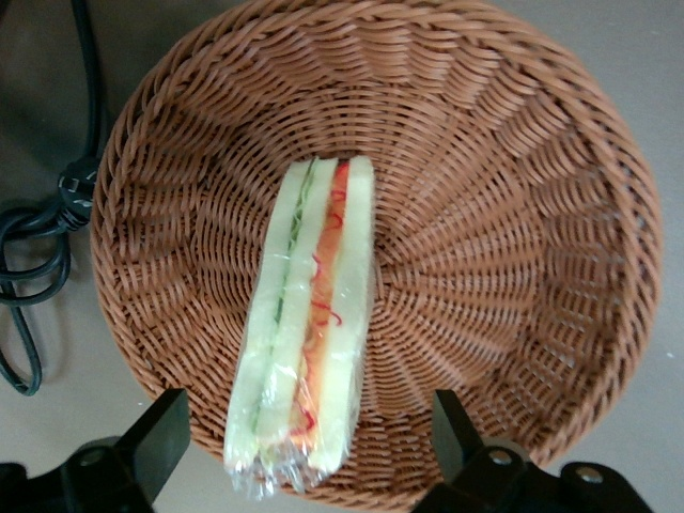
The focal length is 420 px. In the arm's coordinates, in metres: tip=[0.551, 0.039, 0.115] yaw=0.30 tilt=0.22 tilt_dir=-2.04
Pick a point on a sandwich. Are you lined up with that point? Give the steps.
Sandwich: at (304, 326)
Going straight down, the gripper lands at: (318, 383)
Offset right in the image ≈ -0.008 m
Offset up in the image ≈ 0.017 m
Image right, in the arm's axes = (cos(yaw), sin(yaw)) = (cos(0.30), sin(0.30)) = (0.955, 0.296)
Image up, in the arm's axes = (-sin(yaw), cos(yaw)) = (-0.296, 0.955)
Move = offset right × image right + offset up × image up = -0.008 × (0.955, 0.296) + 0.017 × (-0.296, 0.955) = (-0.013, 0.014) m
Target = tip + move = (0.551, 0.039) + (-0.013, 0.014) = (0.538, 0.053) m
Distance to move = √((-0.013)² + 0.014²) = 0.019 m
Lined up (within 0.02 m)? 0.019 < 0.02, so yes
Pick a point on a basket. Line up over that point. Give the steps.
Basket: at (513, 214)
Going straight down, the gripper lands at: (318, 383)
Offset right in the image ≈ 0.093 m
Offset up in the image ≈ 0.052 m
Image right, in the arm's axes = (cos(yaw), sin(yaw)) = (cos(0.30), sin(0.30)) = (0.955, 0.296)
Image up, in the arm's axes = (-sin(yaw), cos(yaw)) = (-0.296, 0.955)
Move = offset right × image right + offset up × image up = 0.093 × (0.955, 0.296) + 0.052 × (-0.296, 0.955) = (0.073, 0.077) m
Target = tip + move = (0.551, 0.039) + (0.073, 0.077) = (0.624, 0.116) m
Distance to move = √(0.073² + 0.077²) = 0.106 m
Already lined up (within 0.02 m)? 0.106 ≥ 0.02, so no
